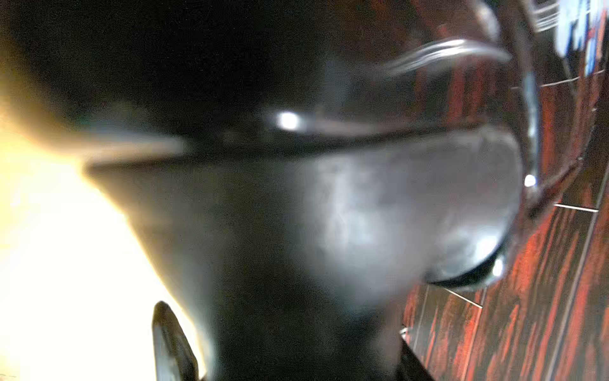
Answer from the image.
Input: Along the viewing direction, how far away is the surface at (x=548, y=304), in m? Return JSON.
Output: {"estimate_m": 0.408}
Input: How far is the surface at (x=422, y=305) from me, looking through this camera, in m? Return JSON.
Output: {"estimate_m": 0.608}
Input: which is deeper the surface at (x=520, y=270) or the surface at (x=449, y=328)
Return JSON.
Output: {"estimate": "surface at (x=449, y=328)"}
